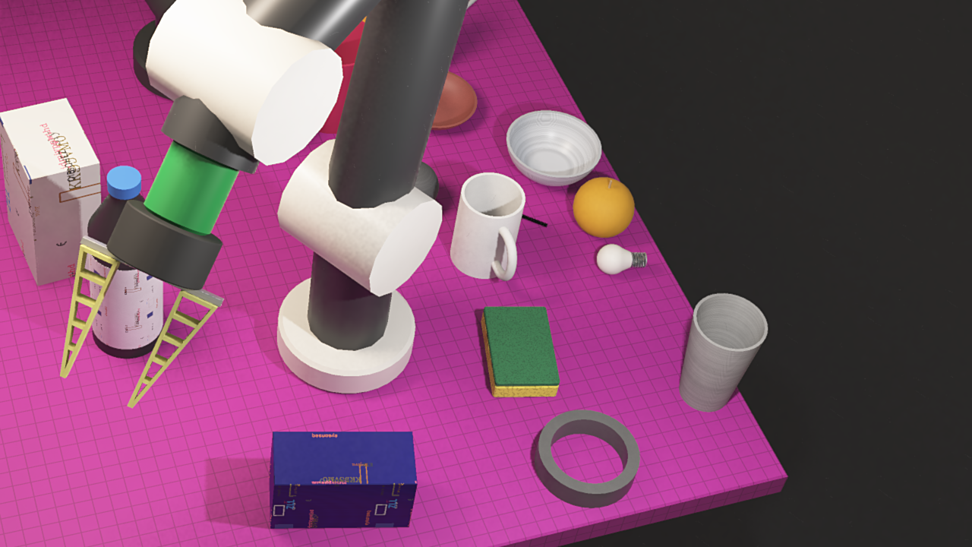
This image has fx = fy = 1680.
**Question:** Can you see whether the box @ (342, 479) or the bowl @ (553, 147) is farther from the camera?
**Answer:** the bowl

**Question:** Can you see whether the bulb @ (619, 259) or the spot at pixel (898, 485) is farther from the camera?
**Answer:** the spot at pixel (898, 485)

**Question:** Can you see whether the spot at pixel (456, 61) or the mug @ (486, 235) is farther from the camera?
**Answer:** the spot at pixel (456, 61)

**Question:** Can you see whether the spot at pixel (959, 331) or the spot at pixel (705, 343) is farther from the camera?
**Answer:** the spot at pixel (959, 331)

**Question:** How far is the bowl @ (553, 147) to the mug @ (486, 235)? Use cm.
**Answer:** 23 cm

